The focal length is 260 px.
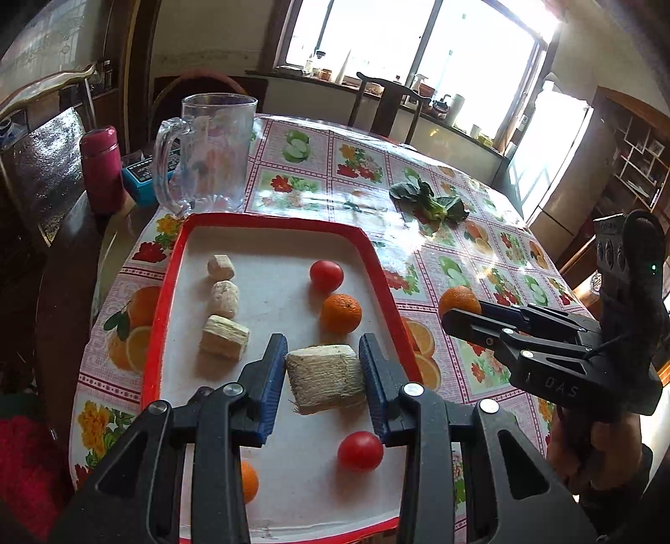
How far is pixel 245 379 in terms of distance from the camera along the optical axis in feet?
0.28

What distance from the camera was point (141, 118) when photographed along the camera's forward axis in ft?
3.73

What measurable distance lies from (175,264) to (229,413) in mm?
188

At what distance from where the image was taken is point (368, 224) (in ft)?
1.22

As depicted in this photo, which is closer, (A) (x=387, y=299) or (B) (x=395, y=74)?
(A) (x=387, y=299)

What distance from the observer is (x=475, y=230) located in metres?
0.46

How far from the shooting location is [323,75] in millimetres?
1252

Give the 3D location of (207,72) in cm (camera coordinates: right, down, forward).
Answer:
(-71.9, -126.4, 112.4)

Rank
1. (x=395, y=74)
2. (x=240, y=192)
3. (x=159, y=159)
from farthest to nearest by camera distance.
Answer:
(x=395, y=74)
(x=240, y=192)
(x=159, y=159)

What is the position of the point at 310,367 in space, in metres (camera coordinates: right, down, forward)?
(-0.005, 0.039, 0.104)

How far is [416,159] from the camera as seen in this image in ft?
1.75

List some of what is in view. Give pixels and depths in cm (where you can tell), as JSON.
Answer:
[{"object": "leafy green vegetable", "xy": [431, 201], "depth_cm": 42.8}, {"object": "pink flask", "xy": [101, 168]}, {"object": "red-rimmed white tray", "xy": [168, 301], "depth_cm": 18.9}, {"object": "blue box", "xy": [140, 182], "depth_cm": 26.3}, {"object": "chair", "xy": [390, 105], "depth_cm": 123.2}, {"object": "clear glass mug", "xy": [214, 151]}]

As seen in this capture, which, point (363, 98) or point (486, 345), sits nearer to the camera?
point (486, 345)

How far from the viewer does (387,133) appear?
4.396ft

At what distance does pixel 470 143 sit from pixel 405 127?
21.30 inches

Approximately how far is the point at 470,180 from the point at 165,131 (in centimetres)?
70.0

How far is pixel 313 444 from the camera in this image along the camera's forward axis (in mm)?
161
